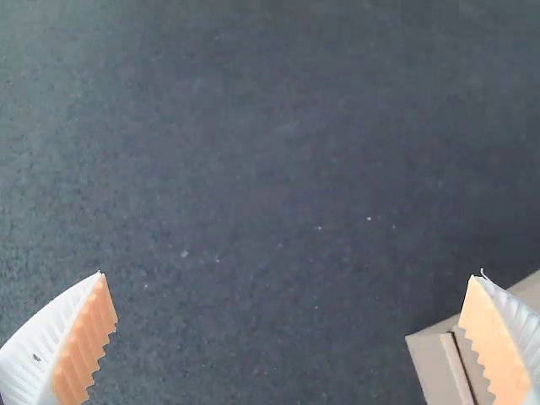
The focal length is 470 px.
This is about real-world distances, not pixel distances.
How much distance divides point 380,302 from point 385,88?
0.167 meters

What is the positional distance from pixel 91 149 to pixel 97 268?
3.86 inches

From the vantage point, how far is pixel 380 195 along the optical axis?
32.7 centimetres

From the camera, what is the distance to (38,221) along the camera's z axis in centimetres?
32.6

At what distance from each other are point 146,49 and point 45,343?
1.105 ft

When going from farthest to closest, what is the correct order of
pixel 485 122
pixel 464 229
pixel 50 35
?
pixel 50 35 → pixel 485 122 → pixel 464 229

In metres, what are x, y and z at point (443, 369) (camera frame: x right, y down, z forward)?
(0.082, 0.085, 0.224)

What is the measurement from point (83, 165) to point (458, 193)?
291 millimetres

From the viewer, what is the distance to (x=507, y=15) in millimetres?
381

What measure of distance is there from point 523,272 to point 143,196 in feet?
0.951

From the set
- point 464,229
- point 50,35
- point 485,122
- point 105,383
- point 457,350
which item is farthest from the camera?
point 50,35

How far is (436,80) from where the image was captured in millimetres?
356

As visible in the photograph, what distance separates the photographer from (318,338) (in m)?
0.298

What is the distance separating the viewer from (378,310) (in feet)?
0.994

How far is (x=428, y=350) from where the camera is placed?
247mm

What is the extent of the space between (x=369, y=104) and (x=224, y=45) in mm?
132

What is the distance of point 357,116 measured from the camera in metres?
0.346

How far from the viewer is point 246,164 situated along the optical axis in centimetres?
33.6

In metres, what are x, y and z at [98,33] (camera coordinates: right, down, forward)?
(-0.185, -0.170, 0.381)

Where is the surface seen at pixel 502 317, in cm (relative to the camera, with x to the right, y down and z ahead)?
(5.2, 2.6, 10.2)

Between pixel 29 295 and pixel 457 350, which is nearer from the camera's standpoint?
pixel 457 350

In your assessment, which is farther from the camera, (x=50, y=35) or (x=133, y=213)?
(x=50, y=35)
